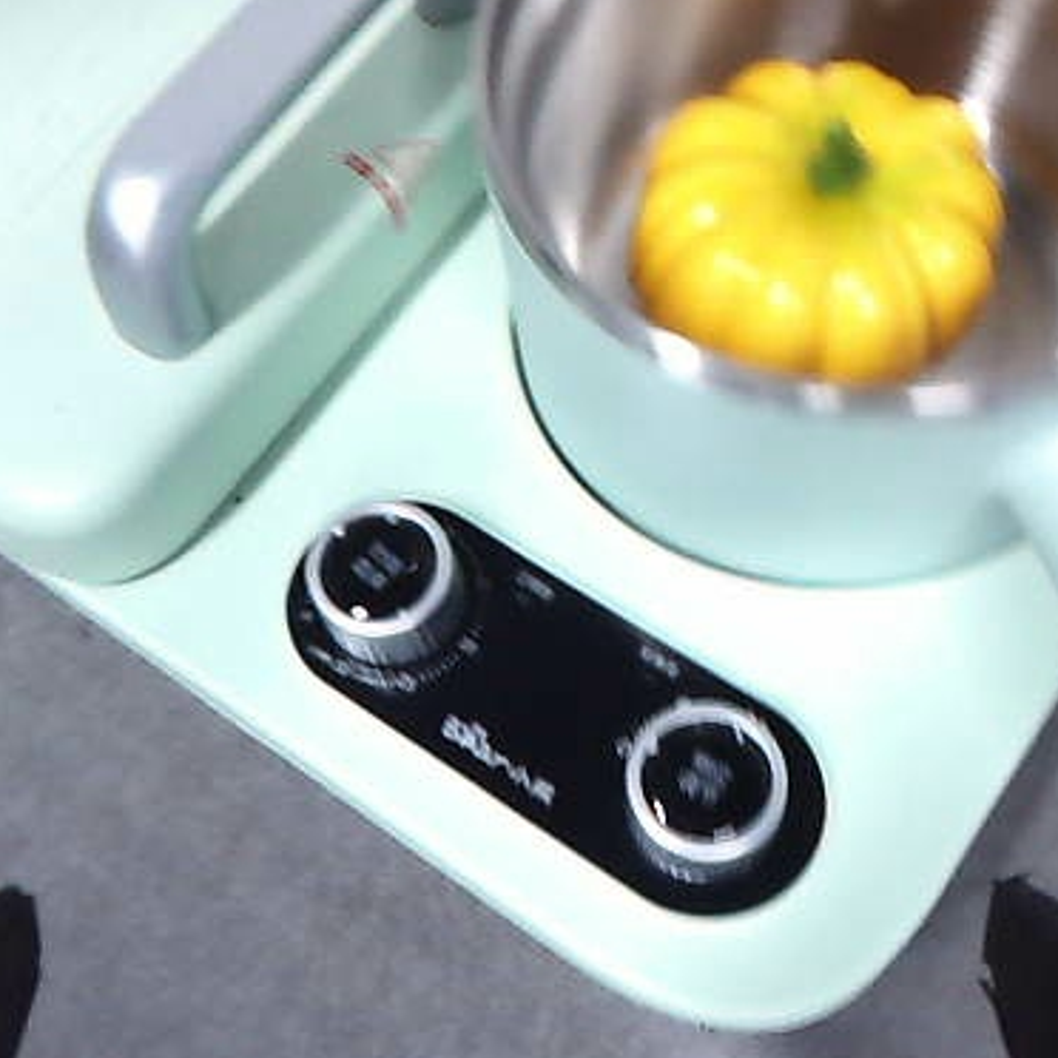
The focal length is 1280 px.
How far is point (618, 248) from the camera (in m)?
0.287
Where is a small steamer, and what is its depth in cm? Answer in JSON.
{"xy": [772, 467], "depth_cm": 24.1}
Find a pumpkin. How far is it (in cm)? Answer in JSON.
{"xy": [820, 217], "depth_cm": 26.3}
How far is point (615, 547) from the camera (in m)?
0.299
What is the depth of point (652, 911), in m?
0.268
